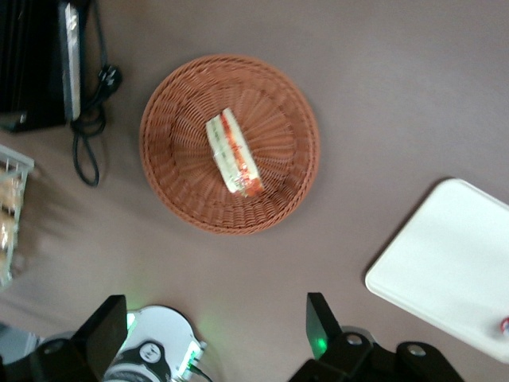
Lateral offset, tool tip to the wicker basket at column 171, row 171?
0.138 m left

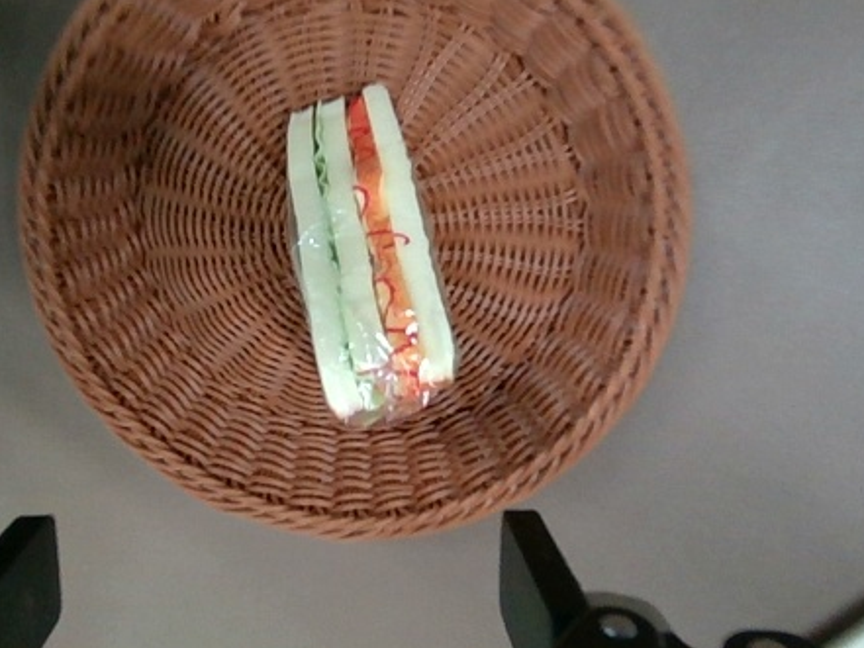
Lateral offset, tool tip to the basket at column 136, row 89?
0.098 m left

